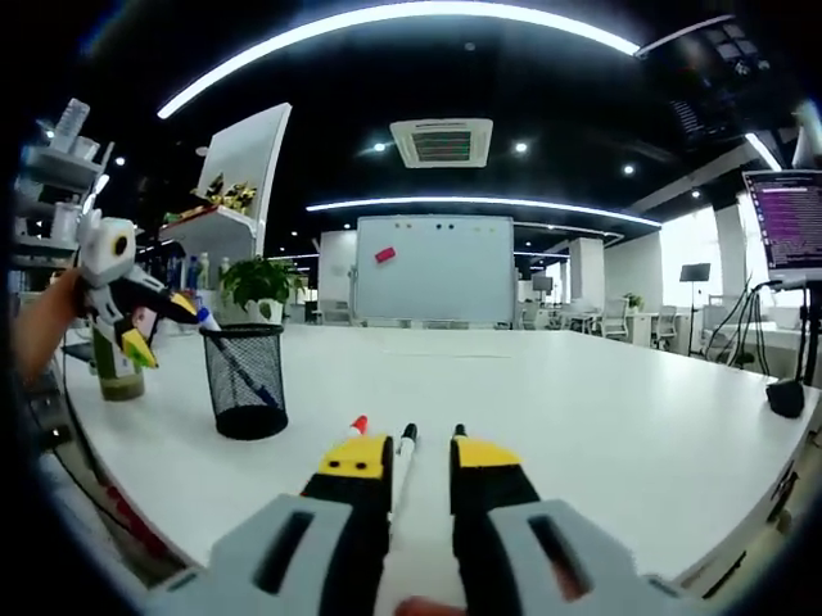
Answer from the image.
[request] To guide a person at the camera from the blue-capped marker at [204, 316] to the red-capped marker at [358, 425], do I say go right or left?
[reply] right
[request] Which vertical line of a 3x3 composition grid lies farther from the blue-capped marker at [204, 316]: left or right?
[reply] right
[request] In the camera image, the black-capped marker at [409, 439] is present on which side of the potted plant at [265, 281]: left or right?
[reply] right
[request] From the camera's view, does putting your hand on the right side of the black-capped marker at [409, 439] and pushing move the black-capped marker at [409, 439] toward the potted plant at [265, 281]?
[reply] yes
